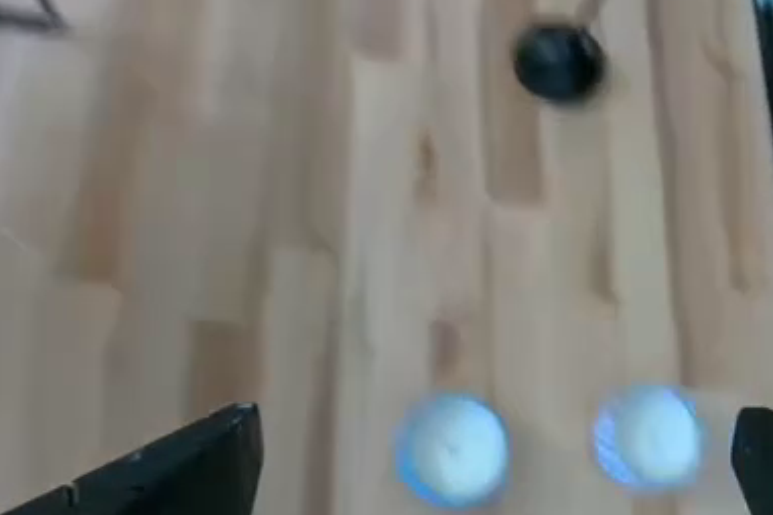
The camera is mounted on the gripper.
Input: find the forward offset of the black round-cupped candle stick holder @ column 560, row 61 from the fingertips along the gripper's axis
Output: 40.4 cm
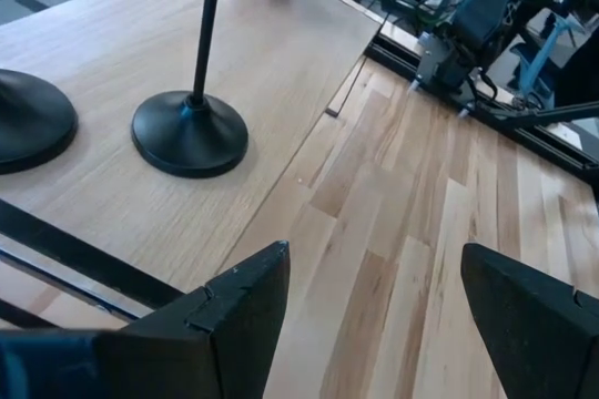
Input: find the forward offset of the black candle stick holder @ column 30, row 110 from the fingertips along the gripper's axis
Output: 9.0 cm
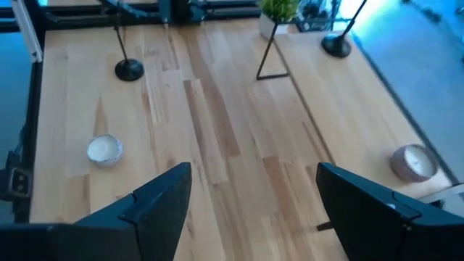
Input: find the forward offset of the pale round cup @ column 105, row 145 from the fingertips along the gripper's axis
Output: 32.8 cm
